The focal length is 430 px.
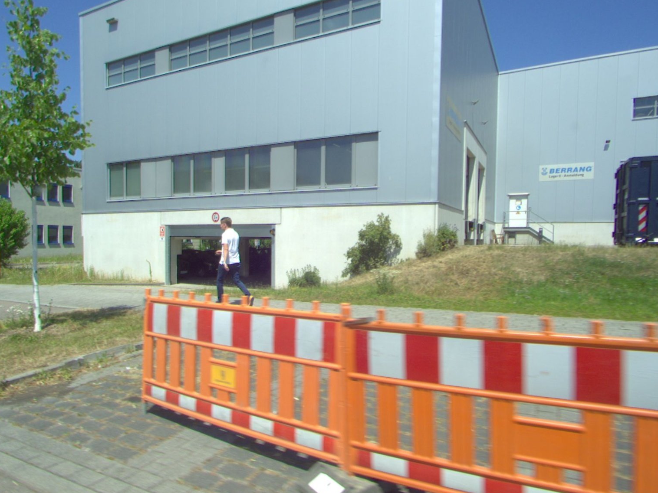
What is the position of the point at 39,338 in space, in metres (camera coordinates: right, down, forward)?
(-4.33, 1.33, 6.12)

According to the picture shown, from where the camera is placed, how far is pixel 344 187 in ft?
50.2

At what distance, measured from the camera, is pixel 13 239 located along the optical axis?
2056cm

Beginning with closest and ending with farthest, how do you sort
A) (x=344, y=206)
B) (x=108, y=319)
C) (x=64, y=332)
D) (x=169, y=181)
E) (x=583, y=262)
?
(x=64, y=332) → (x=108, y=319) → (x=583, y=262) → (x=344, y=206) → (x=169, y=181)

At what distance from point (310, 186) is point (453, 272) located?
6.55 m

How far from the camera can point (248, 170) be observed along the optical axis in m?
17.1

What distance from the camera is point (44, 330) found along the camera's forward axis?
6.60 metres

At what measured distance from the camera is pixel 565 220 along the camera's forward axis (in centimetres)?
2839

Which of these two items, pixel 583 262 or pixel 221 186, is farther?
pixel 221 186

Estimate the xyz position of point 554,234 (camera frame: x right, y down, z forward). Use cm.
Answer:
(1455, -71, 2847)

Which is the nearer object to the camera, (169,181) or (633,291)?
(633,291)

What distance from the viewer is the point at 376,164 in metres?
14.8

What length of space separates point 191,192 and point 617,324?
1598 cm

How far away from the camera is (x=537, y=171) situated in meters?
29.1

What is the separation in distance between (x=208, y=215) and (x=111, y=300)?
309 inches

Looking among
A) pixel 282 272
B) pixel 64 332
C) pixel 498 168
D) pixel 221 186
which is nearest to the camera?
pixel 64 332

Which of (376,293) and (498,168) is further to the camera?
(498,168)

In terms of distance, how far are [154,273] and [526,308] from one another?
53.4 ft

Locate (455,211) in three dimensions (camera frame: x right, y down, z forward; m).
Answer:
(4.78, -1.26, 16.44)

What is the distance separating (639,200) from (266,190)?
11.9m

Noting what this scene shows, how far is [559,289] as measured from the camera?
31.3 feet

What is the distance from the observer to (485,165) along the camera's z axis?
24.0 m

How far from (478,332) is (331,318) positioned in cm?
253
